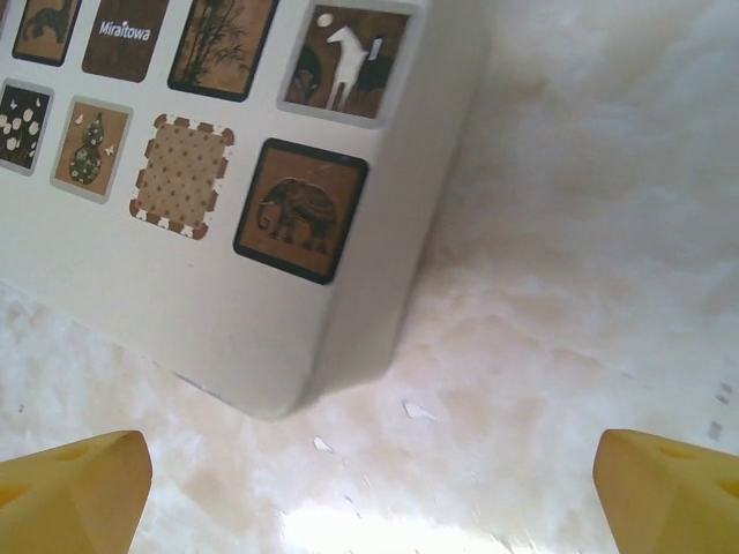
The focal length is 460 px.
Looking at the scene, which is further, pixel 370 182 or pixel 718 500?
pixel 370 182

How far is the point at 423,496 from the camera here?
20.2 centimetres

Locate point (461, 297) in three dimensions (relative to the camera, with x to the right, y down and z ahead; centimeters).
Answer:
(4.1, 0.7, 20.4)

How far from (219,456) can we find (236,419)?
23 millimetres

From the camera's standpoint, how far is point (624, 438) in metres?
0.085

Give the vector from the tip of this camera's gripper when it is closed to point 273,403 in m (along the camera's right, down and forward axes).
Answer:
(-0.030, 0.002, 0.046)

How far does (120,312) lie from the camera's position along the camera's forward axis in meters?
0.166

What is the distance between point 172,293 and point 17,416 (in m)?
0.248

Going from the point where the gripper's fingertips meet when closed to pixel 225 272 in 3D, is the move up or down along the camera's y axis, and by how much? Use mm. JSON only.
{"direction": "up", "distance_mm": 38}

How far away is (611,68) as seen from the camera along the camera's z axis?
189 mm

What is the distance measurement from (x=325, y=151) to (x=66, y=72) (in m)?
0.134

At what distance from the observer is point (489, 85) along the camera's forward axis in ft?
0.681

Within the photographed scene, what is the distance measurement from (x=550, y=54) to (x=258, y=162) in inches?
5.54

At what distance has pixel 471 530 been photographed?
193 mm

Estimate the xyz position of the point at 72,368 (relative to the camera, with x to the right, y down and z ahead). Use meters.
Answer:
(-0.194, 0.057, 0.294)

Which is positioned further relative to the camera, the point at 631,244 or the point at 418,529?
the point at 418,529

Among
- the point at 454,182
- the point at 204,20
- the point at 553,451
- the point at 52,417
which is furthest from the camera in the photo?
the point at 52,417

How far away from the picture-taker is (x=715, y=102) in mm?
174

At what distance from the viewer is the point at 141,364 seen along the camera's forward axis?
0.891 ft

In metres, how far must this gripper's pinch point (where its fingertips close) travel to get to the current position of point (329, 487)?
0.143

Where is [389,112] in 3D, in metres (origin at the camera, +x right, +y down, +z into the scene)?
(0.006, -0.049, 0.132)

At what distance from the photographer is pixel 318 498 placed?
22.1 centimetres

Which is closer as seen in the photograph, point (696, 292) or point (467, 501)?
point (696, 292)

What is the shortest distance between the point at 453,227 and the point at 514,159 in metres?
0.040

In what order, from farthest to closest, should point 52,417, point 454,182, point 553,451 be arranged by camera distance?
point 52,417
point 454,182
point 553,451

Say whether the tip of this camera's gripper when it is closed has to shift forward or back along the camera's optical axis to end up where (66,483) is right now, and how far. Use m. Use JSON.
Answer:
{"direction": "back", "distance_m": 0.023}

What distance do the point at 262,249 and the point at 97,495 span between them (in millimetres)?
83
